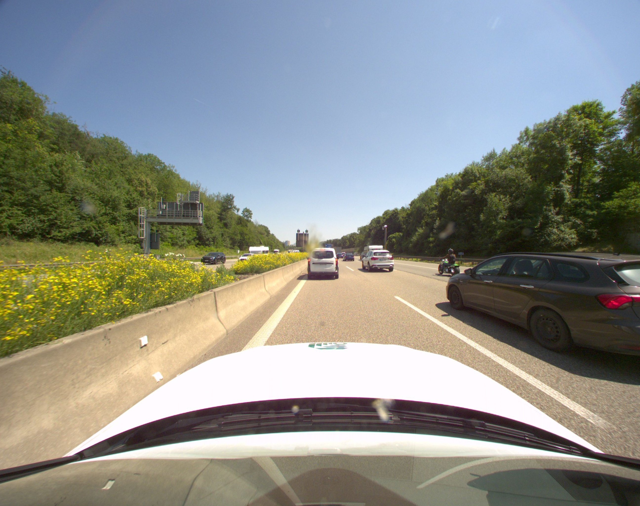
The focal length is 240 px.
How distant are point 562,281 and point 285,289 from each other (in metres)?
8.27

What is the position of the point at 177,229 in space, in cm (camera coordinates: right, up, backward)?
(-3134, 455, -5103)

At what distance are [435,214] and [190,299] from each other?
190 feet

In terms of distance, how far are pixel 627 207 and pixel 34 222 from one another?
195ft

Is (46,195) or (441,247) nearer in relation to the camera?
(46,195)

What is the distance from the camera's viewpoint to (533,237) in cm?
2616

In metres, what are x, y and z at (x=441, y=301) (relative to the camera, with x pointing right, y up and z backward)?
(3.56, -1.50, -7.29)

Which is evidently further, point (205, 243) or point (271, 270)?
point (205, 243)

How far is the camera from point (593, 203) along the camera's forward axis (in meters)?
26.0

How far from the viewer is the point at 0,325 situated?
1.73 m

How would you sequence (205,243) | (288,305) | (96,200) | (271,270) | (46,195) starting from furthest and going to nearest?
(205,243), (96,200), (46,195), (271,270), (288,305)

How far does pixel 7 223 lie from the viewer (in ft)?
78.0

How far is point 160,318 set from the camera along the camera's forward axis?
3003 mm

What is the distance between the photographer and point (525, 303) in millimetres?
4054

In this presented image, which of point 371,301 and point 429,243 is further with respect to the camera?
point 429,243

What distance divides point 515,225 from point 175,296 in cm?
3421

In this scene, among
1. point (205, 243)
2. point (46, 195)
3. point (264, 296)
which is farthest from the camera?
point (205, 243)

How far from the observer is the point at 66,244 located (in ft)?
91.8

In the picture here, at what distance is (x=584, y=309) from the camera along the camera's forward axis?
3.11 metres

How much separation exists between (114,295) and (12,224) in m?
37.6

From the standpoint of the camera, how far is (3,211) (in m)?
23.9

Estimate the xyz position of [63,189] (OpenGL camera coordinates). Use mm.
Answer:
(-31927, 7515, -29343)

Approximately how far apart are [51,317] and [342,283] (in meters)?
10.2
